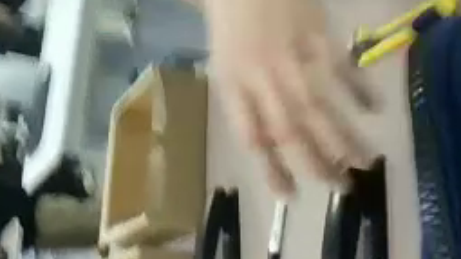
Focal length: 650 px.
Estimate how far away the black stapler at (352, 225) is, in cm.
55.7
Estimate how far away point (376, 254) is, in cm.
52.1
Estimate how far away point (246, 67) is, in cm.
43.0
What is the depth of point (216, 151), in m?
0.894
